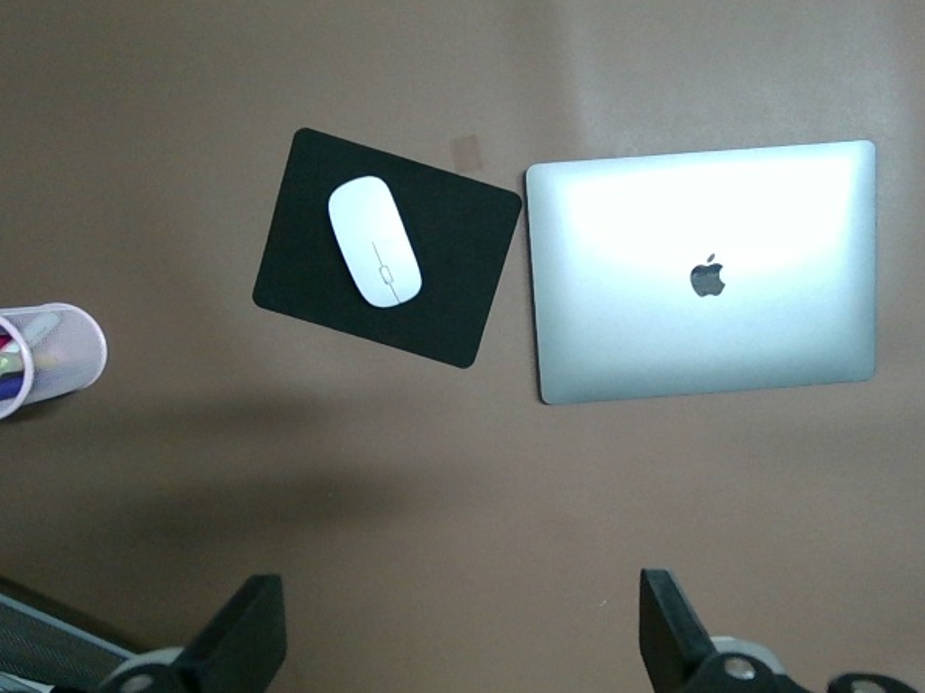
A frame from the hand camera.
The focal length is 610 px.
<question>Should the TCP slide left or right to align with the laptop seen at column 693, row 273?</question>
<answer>right</answer>
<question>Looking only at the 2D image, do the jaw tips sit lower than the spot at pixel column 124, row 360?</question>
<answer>yes</answer>
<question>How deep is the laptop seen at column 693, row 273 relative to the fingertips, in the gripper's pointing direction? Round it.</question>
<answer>38 centimetres</answer>
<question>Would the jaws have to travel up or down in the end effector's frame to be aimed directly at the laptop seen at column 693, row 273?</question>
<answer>up</answer>
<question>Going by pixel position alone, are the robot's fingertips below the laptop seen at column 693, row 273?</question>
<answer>yes</answer>
